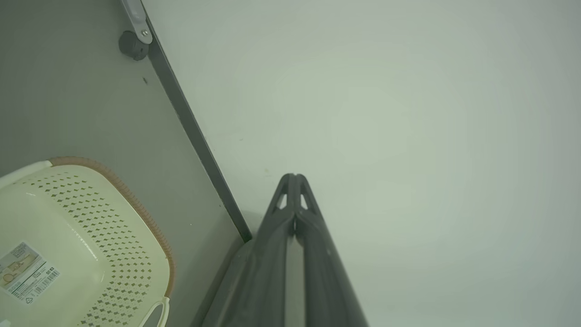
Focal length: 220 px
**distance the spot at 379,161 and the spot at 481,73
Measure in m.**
0.308 m

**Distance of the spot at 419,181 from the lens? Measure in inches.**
25.9 in

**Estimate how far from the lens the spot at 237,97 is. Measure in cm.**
62.6 cm

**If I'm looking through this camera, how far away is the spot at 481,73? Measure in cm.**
48.5 cm

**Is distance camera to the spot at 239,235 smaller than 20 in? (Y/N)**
N

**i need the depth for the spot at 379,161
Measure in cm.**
65.3 cm

